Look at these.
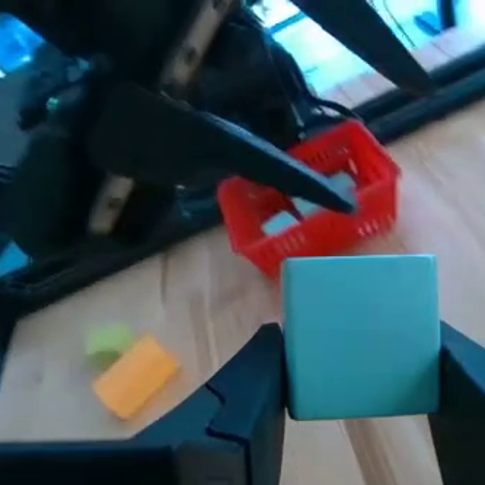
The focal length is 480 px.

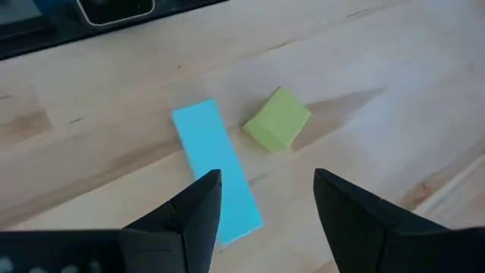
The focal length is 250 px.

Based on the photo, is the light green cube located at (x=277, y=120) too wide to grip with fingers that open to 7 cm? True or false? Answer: False.
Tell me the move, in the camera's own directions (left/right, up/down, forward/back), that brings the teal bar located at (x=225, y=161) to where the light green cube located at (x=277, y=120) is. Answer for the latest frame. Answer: Right by 3.3 cm; up by 2.7 cm; forward by 0.2 cm.
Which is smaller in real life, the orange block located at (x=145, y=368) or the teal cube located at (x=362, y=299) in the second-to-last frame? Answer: The teal cube.
